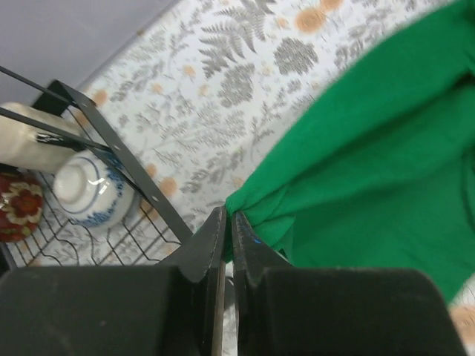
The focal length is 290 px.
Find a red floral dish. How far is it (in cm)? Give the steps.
Location: (20, 189)
Edge pixels: (21, 173), (21, 239)
Span in the image = 239 - 173 = 66 px
Actual span ≈ 10.4 cm
Depth = focal length × actual span / span in the image = 290 × 10.4 / 66 = 45.7 cm
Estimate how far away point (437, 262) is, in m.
0.309
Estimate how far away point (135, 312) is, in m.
0.034
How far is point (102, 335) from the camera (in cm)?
2.9
